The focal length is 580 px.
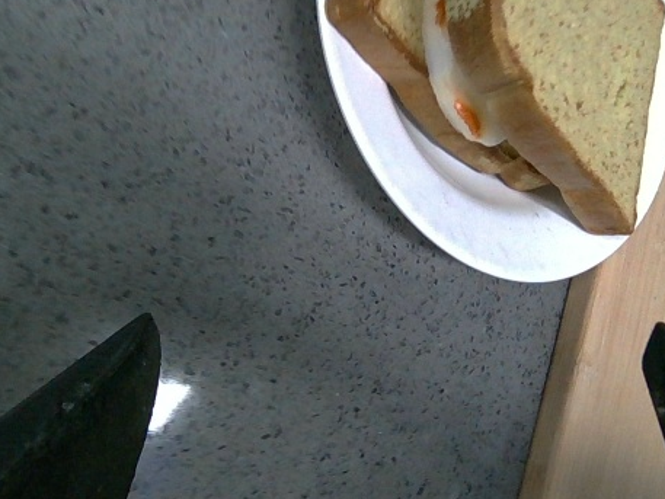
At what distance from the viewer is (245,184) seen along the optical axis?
0.659 feet

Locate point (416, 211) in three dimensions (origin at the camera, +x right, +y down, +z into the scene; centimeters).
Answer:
(2.9, -1.3, 20.1)

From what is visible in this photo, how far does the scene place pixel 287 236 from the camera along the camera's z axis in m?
0.208

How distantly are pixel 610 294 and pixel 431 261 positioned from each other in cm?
10.0

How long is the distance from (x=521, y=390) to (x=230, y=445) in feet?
0.459

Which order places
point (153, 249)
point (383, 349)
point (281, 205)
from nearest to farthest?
point (153, 249)
point (281, 205)
point (383, 349)

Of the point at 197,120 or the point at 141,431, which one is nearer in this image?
the point at 141,431

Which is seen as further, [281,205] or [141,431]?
[281,205]

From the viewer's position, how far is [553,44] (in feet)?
0.574

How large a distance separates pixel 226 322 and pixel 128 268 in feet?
0.120

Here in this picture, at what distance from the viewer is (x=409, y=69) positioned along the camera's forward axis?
189 millimetres

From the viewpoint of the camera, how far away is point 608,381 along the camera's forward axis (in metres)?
0.274

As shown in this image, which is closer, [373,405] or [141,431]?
[141,431]

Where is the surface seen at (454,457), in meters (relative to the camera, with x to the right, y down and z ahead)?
(0.051, 0.087, 0.245)

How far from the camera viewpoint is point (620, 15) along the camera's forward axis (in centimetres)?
21.1

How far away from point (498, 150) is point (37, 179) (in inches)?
6.36

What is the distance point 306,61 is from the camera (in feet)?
0.701

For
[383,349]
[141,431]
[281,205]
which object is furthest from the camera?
[383,349]

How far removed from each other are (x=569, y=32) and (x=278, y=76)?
9.9 centimetres

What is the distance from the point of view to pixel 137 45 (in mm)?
185

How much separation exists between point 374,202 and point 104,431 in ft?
0.519

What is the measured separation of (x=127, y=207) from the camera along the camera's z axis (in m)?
0.181

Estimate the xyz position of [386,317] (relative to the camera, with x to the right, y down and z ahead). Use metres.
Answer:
(0.021, 0.027, 0.229)
